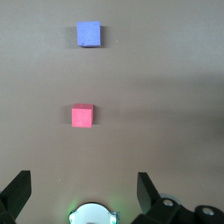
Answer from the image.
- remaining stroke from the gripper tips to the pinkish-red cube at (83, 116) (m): 0.39
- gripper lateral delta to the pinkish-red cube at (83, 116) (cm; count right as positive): -3
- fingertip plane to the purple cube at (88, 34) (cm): 34
